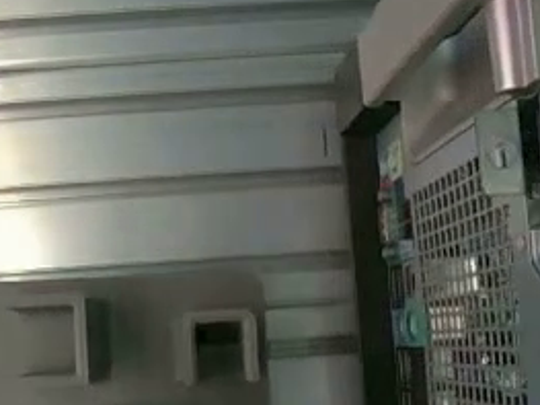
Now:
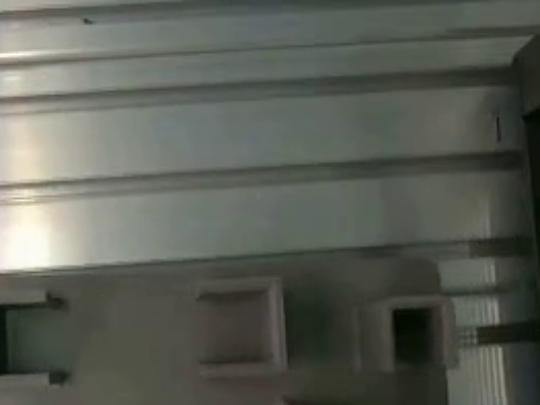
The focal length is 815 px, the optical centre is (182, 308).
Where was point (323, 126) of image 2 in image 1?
[152, 142]
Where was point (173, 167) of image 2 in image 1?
[4, 183]
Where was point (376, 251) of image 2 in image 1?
[204, 265]
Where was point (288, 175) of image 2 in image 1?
[118, 190]
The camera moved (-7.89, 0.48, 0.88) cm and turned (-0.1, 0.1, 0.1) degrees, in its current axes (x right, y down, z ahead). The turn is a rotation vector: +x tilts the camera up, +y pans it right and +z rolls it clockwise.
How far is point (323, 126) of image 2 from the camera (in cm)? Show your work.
Same point in image 1: (152, 142)
Lens distortion: small
With the camera's turn undone = (152, 142) rotated by (0.1, -0.1, -0.1) degrees = (150, 141)
Disparity in x = 150 - 323 = -173 px
Pixels from centre = 150 - 182 = -32 px
Depth = (focal length · move right - pixels from centre · move ahead) / disparity = (815 · (-7.89) - (-32) · 0.88) / (-173) = (-6430.35 - (-28.16)) / (-173) = -6402.19 / (-173) = 37.0 cm
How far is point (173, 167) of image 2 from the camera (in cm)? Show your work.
Same point in image 1: (4, 183)
Lens distortion: small
With the camera's turn undone = (4, 183) rotated by (0.1, -0.1, -0.1) degrees = (2, 182)
Disparity in x = 2 - 173 = -171 px
Pixels from centre = 2 - 182 = -180 px
Depth = (focal length · move right - pixels from centre · move ahead) / disparity = (815 · (-7.89) - (-180) · 0.88) / (-171) = (-6430.35 - (-158.4)) / (-171) = -6271.95 / (-171) = 36.7 cm
